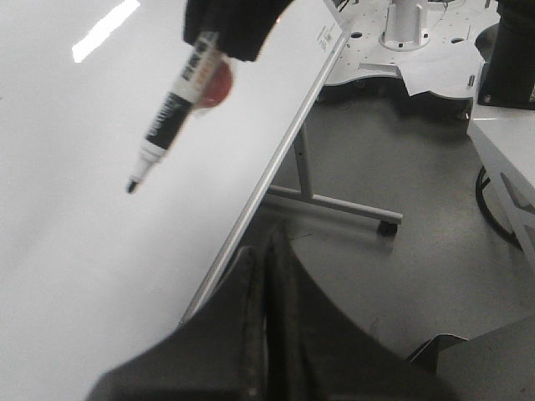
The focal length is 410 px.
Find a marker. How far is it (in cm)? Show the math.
Position in the image: (190, 83)
Edge pixels: (137, 185), (217, 34)
Span in pixels = sqrt((217 - 137)^2 + (185 - 34)^2) = 171 px
Actual span: about 9.3 cm
Depth = focal length * actual span / span in pixels = 410 * 9.3 / 171 = 22.3 cm
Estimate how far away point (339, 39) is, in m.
0.824
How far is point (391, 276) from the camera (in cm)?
126.8
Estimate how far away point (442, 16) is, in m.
2.142
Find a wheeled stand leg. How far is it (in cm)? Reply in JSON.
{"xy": [390, 219], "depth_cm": 131.3}
